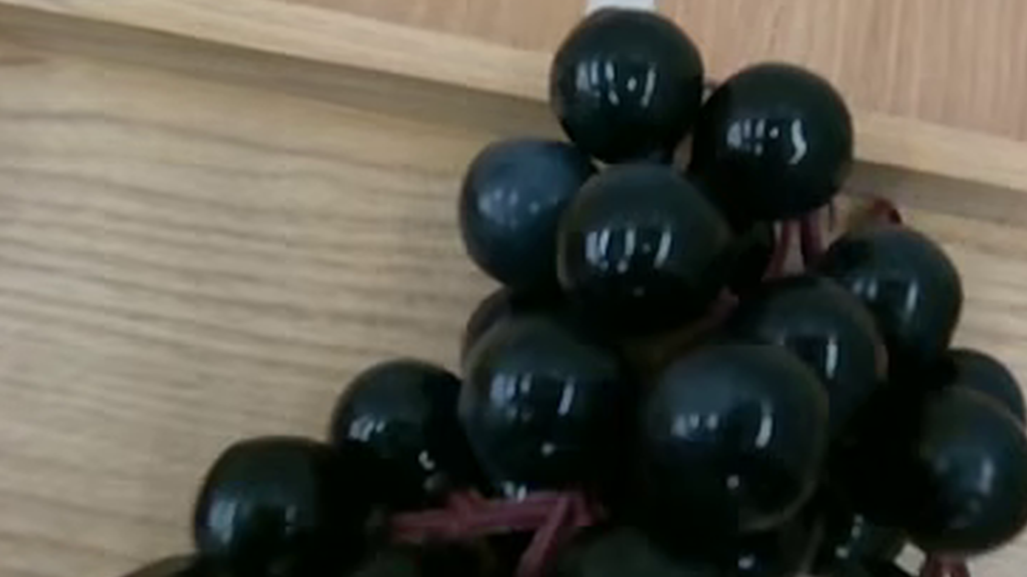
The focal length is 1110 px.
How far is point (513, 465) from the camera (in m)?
0.122
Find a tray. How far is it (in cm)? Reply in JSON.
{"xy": [26, 247], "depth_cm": 16.6}
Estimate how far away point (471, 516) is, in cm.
12.9
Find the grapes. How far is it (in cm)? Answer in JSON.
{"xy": [652, 411], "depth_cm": 11.5}
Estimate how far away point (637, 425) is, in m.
0.118
